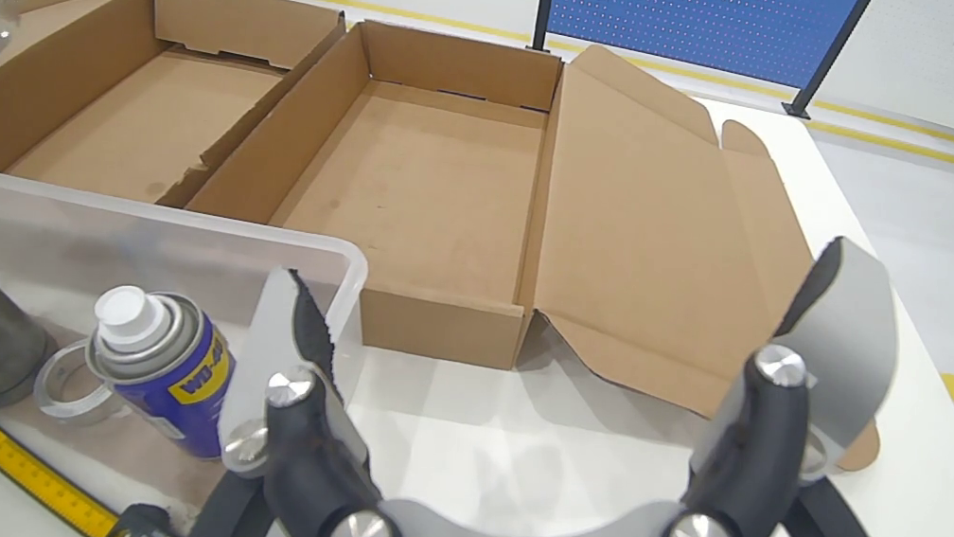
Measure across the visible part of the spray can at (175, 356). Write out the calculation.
Physical size ≈ 4.5 cm
Edge pixels: (134, 406), (208, 317)
Size in the image = √((208 − 134)² + (406 − 317)²) = 116 px
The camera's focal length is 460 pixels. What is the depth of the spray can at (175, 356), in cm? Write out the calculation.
Distance = focal length × physical size / size in the image = 460 × 4.5 / 116 = 17.8 cm
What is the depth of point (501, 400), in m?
0.285
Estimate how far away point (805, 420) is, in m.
0.073
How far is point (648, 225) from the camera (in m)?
0.352
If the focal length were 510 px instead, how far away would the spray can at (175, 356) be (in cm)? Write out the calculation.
Distance = focal length × physical size / size in the image = 510 × 4.5 / 116 = 19.8 cm
